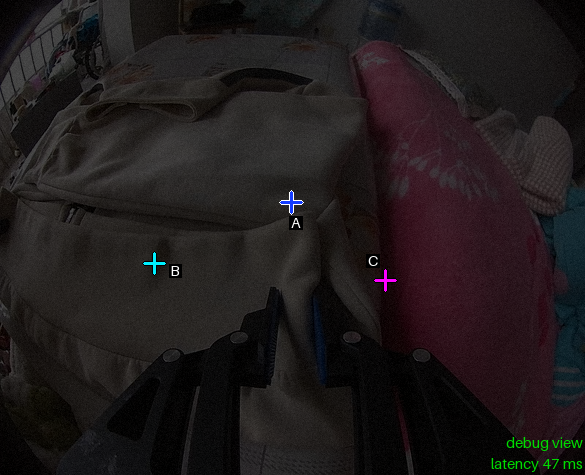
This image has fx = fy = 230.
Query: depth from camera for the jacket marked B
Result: Around 11.8 centimeters
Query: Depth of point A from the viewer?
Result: Around 12.7 centimeters
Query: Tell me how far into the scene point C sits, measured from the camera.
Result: Around 16.0 centimeters
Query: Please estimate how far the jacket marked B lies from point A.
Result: Around 9.2 centimeters
